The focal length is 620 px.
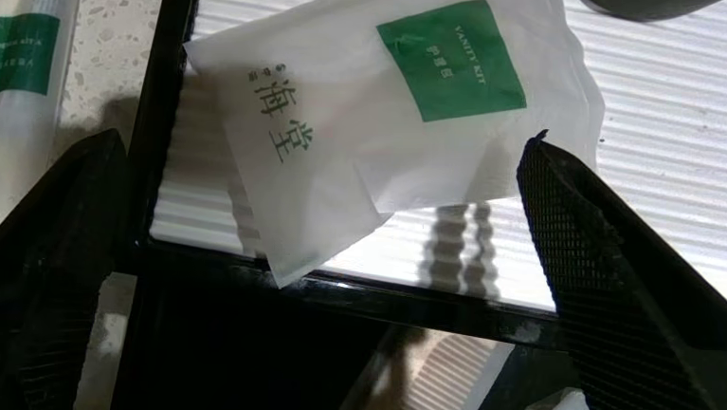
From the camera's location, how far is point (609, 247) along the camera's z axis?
0.346 ft

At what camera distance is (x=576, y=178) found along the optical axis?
0.12m

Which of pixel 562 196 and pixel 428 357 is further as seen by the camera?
pixel 428 357

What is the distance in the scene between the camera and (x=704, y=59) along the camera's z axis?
181 millimetres

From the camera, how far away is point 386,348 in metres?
0.20

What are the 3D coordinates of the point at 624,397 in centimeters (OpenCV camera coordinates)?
(3.9, 2.9, 10.0)

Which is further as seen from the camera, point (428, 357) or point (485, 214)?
point (428, 357)

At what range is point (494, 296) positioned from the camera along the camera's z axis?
157mm

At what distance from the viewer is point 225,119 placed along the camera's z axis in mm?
146

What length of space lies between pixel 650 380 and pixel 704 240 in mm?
95

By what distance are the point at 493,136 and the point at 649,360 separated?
65 millimetres

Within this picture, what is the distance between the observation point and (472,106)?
0.467ft

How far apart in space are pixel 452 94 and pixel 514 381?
11.1 centimetres

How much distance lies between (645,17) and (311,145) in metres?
0.10

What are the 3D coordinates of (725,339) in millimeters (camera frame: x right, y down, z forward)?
(49, 18, 92)

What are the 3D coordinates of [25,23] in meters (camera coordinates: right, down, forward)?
(-0.120, -0.064, 0.199)

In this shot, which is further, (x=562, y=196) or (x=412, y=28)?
(x=412, y=28)

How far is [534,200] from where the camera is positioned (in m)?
0.13

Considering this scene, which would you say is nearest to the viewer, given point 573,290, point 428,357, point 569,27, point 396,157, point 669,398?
point 669,398

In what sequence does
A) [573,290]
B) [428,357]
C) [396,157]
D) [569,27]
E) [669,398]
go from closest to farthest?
[669,398]
[573,290]
[396,157]
[569,27]
[428,357]

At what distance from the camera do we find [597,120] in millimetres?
168

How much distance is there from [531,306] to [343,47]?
7.8cm

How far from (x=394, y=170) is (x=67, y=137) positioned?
0.13 m
